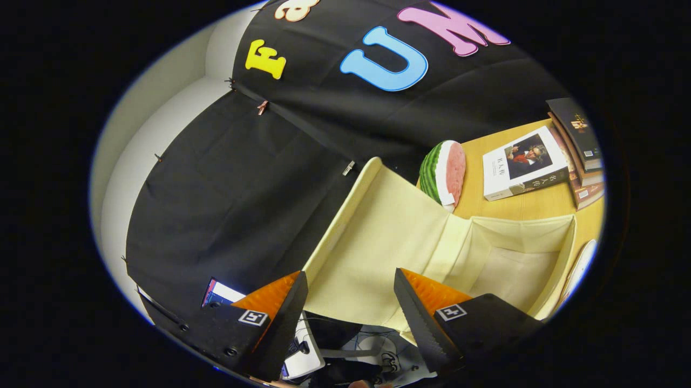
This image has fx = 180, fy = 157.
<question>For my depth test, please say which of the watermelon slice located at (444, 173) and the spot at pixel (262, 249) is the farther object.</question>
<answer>the spot at pixel (262, 249)</answer>
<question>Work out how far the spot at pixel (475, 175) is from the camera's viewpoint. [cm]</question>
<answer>around 47.6 centimetres</answer>
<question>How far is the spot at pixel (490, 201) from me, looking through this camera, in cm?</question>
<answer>around 37.5 centimetres</answer>
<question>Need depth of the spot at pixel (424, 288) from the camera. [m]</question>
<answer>around 0.101 metres</answer>
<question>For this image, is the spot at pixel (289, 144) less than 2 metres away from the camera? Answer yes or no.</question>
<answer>yes</answer>
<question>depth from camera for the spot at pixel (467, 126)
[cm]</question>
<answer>around 58.2 centimetres</answer>
